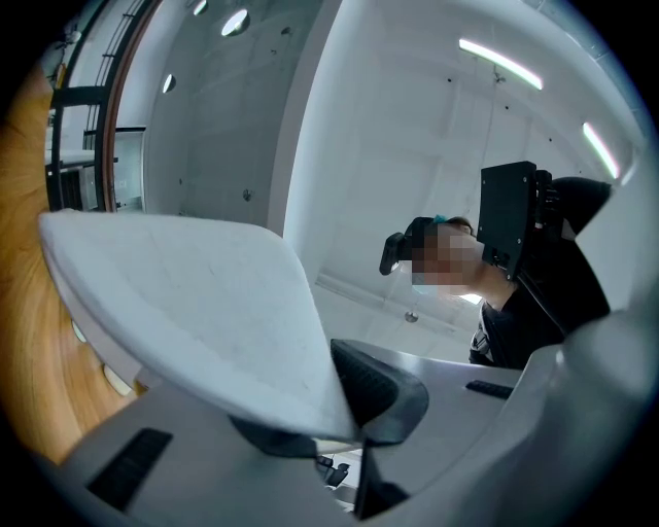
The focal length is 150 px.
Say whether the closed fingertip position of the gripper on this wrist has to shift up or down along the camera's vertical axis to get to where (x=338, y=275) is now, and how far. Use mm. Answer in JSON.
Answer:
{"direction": "down", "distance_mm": 156}

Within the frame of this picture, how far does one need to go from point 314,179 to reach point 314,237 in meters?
0.840

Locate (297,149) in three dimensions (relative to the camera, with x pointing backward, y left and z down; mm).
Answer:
(-1008, 238, -865)

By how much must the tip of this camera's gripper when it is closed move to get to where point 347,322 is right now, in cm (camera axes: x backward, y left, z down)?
(-295.4, -38.1, 115.7)

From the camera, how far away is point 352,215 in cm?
238.0

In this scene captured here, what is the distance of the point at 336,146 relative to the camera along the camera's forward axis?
5.644ft

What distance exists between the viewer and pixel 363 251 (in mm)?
2524

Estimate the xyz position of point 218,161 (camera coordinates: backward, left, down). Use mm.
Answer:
(-2002, 1839, -1731)

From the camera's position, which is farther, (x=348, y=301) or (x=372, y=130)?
(x=348, y=301)

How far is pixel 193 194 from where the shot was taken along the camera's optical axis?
246.5 cm

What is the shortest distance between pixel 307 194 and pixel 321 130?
664 millimetres

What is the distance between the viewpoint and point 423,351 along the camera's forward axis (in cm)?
271.8

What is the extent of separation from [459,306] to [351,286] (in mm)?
2002

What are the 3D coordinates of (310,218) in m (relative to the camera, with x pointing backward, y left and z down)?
(-1.864, 0.223, -0.559)

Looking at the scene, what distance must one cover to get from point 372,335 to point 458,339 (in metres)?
1.789

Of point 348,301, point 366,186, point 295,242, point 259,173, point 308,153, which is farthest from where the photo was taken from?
point 348,301

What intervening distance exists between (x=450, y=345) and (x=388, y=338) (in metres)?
1.327

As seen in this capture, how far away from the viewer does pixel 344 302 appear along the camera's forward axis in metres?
2.906

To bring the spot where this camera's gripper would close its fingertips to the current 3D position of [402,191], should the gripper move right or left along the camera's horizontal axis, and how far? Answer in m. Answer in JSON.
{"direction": "right", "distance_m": 1.067}

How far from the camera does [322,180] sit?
1.774 m

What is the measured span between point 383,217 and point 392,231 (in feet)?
0.826

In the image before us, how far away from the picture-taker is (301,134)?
0.960 m

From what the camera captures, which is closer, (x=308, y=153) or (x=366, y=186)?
(x=308, y=153)

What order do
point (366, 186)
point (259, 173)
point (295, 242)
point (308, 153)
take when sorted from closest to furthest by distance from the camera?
1. point (308, 153)
2. point (295, 242)
3. point (259, 173)
4. point (366, 186)

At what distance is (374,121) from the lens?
1.745m

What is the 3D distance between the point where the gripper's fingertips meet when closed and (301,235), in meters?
1.713

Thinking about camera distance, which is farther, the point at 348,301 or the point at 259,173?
the point at 348,301
